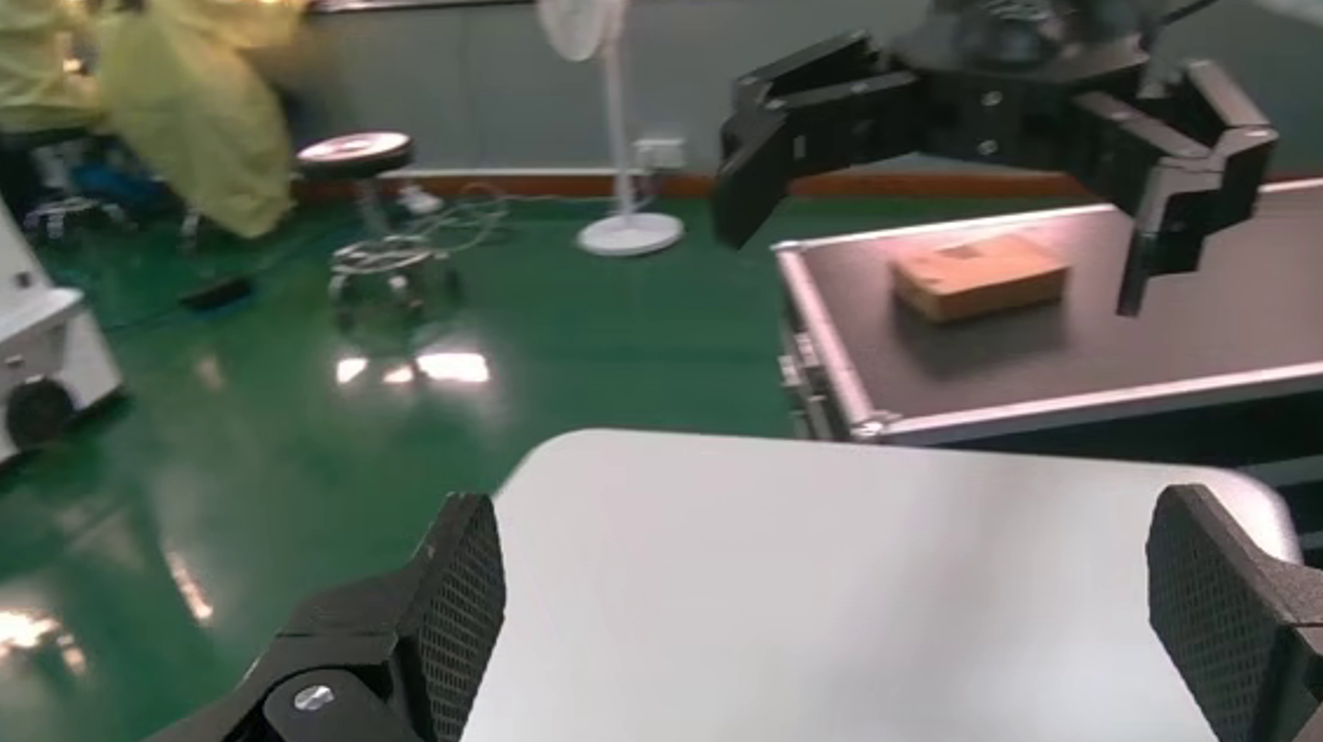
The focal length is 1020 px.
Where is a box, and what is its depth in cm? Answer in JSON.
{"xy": [986, 275], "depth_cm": 165.9}
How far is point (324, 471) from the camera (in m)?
2.350
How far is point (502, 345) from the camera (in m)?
2.870
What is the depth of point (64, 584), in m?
2.005
